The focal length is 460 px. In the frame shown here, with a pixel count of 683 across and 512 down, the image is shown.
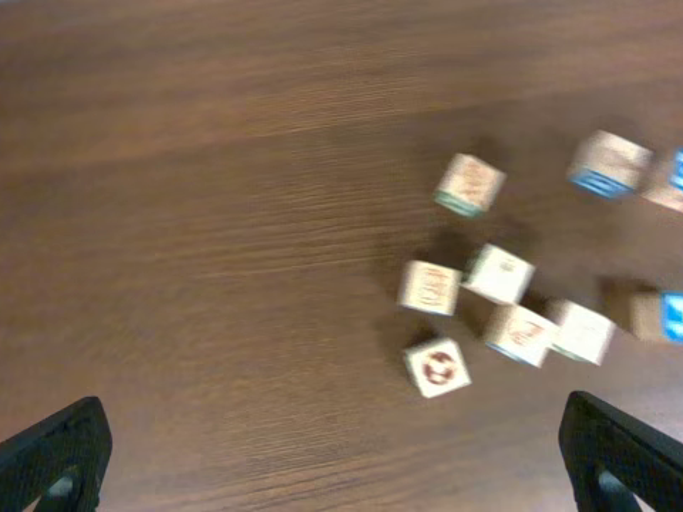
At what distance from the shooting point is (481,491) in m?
0.316

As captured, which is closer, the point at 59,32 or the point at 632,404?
the point at 632,404

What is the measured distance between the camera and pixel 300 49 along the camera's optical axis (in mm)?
362

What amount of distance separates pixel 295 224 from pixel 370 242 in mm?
57

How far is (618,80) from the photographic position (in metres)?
0.359

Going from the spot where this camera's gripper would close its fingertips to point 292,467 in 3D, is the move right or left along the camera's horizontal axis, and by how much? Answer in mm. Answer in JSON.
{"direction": "left", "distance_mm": 32}

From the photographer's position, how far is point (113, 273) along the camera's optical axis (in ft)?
1.106

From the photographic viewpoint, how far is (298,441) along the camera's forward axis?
0.321m

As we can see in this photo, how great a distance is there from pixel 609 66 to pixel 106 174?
39.9cm

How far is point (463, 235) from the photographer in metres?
0.341

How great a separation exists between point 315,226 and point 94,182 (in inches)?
6.73

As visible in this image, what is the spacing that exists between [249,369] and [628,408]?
0.269 meters

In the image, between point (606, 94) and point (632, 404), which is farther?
point (606, 94)

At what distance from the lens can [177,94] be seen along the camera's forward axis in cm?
35.7

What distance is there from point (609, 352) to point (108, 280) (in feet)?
1.202

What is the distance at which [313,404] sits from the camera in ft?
1.063

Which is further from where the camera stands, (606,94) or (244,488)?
(606,94)

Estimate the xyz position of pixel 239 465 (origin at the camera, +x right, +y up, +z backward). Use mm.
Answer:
(-71, -146, -318)

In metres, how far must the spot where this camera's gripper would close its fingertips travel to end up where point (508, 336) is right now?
0.233

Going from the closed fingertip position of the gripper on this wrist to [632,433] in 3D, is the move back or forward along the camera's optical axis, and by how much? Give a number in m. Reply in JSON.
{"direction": "back", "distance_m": 0.018}

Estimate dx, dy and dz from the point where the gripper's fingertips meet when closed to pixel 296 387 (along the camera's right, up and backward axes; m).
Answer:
(-0.030, -0.059, -0.231)

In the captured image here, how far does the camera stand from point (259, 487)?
1.038ft

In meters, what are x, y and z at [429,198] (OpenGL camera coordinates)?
(0.065, 0.043, -0.345)

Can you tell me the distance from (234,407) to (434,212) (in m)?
0.202

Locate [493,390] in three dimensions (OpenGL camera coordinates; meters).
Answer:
(0.107, -0.095, -0.326)
